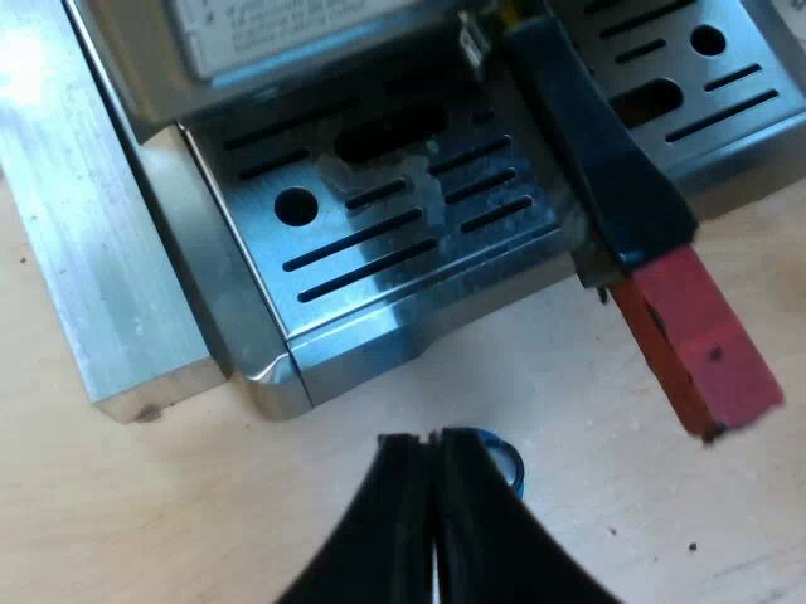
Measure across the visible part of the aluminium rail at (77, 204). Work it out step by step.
Actual size ≈ 5.0 cm
Opposite edges: (24, 228), (135, 180)
Size in the image = √((135 − 24)² + (228 − 180)²) = 121 px
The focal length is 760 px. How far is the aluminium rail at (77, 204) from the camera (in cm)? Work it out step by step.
Depth = focal length × actual size / size in the image = 760 × 5.0 / 121 = 31.4 cm
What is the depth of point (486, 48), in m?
0.21
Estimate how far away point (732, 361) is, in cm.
18.8
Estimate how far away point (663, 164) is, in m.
0.36
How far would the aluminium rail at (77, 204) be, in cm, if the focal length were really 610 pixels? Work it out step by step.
Depth = focal length × actual size / size in the image = 610 × 5.0 / 121 = 25.2 cm
